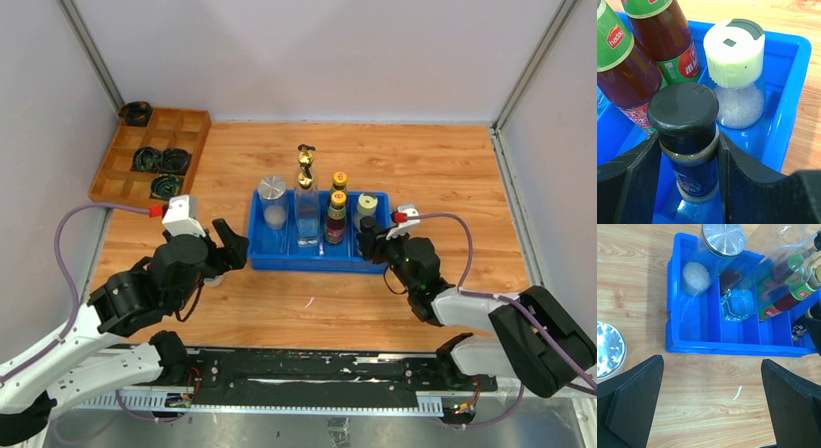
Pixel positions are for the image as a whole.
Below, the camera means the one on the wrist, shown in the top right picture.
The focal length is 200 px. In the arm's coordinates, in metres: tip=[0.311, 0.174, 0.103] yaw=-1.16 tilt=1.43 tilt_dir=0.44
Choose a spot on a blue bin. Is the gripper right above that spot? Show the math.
Blue bin: pixel (790, 93)
Where the gripper would land: (689, 137)
Gap right in the picture ≈ 0.078 m
Gap up in the picture ≈ 0.031 m
Picture right, in the arm's axes = (cos(yaw), sin(yaw)) = (cos(-1.16), sin(-1.16)) = (0.399, -0.917)
Picture up, in the arm's axes = (-sin(yaw), cos(yaw)) = (0.917, 0.399)
Move = gap right × picture right + gap up × picture up = 0.078 × (0.399, -0.917) + 0.031 × (0.917, 0.399) = (0.060, -0.059) m
Target = tip + move = (0.311, 0.174) + (0.060, -0.059) = (0.371, 0.115) m
Length of the move = √(0.060² + (-0.059)²) = 0.084 m
Lined up (within 0.02 m)? 0.084 ≥ 0.02, so no
